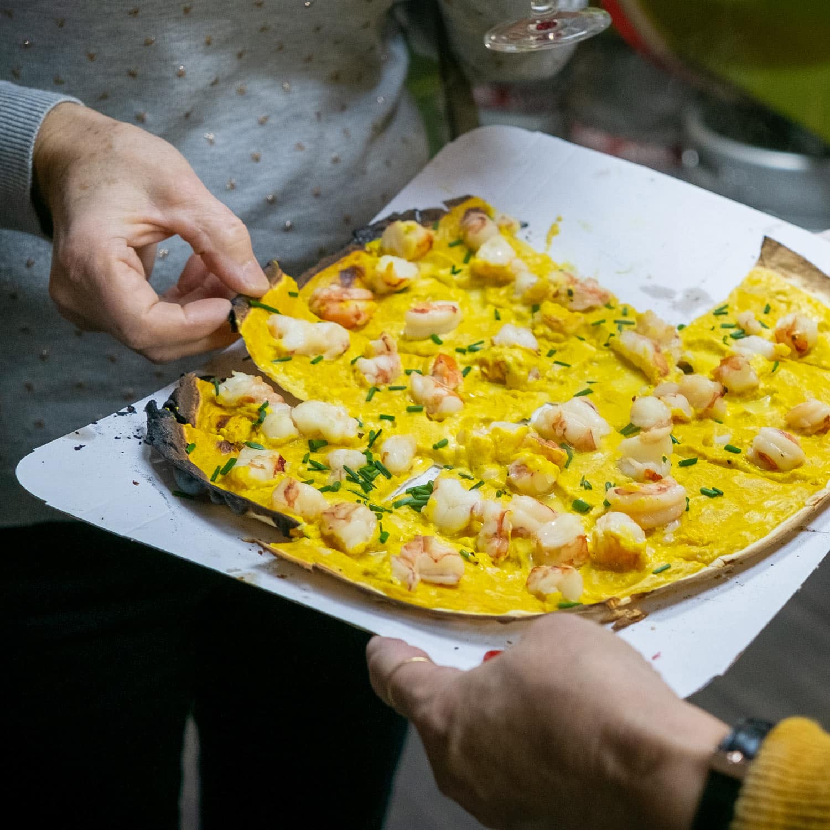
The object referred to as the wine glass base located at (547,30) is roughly 6.8 cm long.
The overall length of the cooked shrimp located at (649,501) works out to 3.6 cm.
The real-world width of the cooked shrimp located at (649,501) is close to 2.2 cm.
